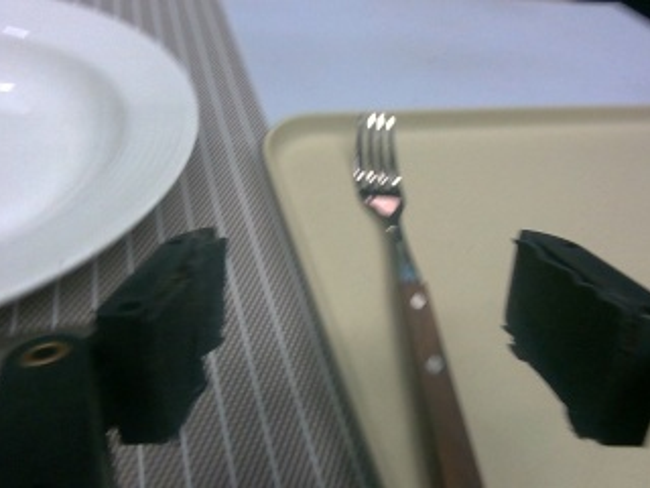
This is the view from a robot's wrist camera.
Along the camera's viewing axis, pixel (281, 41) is 323 mm out.
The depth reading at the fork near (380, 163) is 244 mm.
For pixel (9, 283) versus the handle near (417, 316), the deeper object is the handle near (417, 316).
